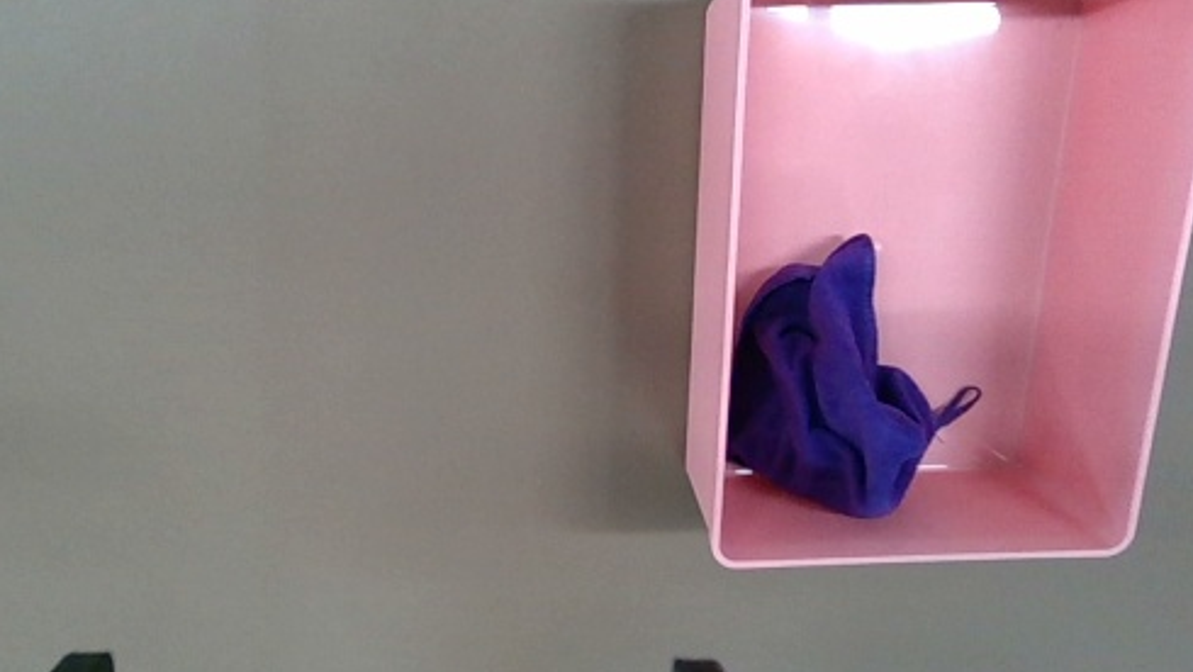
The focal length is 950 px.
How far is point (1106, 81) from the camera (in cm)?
52.8
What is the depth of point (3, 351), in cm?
58.6
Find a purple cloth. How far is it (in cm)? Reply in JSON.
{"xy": [836, 424], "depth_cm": 52.6}
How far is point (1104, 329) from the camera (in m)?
0.537
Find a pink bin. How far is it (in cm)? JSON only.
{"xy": [999, 115], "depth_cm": 55.8}
